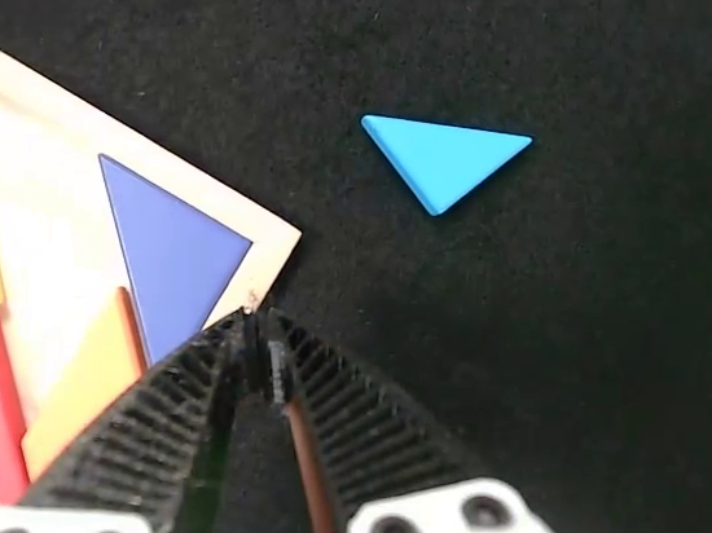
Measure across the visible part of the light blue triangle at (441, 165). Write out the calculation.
Physical span ≈ 2.5 cm
Opposite edges: (435, 214), (447, 126)
Apparent span = √((447 − 435)² + (214 − 126)²) = 89 px
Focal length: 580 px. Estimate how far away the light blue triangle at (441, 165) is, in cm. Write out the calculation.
Depth = focal length × physical span / apparent span = 580 × 2.5 / 89 = 16.3 cm
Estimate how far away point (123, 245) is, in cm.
15.7
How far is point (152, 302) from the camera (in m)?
0.156
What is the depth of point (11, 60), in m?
0.156
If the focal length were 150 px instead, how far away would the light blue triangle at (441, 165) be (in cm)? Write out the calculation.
Depth = focal length × physical span / apparent span = 150 × 2.5 / 89 = 4.2 cm
